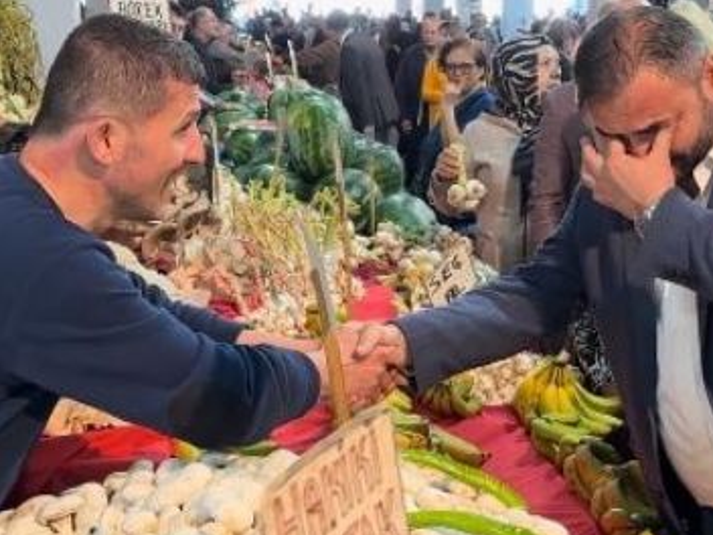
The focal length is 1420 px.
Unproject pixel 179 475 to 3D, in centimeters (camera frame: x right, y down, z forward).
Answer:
(-28, 33, 225)

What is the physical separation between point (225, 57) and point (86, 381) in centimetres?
1199

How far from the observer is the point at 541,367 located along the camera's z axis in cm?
396

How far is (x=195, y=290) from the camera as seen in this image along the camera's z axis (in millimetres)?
4614

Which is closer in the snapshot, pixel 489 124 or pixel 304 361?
pixel 304 361

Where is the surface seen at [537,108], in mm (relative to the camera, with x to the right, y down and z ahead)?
(789, -691, 6149)

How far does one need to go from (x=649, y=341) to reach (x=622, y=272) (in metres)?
0.14

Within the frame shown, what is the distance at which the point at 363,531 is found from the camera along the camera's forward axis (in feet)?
4.72

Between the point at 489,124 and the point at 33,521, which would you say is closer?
the point at 33,521

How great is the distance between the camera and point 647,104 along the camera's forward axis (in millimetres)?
2293

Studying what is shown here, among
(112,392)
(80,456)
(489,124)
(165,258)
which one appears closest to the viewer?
(112,392)

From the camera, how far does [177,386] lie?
220cm

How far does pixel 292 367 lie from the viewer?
8.12 feet

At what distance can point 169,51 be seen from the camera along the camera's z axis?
238cm

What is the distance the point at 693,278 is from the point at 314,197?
3999 mm

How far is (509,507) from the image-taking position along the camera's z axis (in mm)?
2441

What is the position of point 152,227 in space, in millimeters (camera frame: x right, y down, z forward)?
(-680, -132, 4782)

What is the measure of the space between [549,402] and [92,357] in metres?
1.87

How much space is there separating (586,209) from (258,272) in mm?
2097

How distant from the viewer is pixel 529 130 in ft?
19.6

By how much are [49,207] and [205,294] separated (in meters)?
2.25

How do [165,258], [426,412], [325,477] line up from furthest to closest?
[165,258]
[426,412]
[325,477]

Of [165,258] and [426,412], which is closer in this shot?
[426,412]
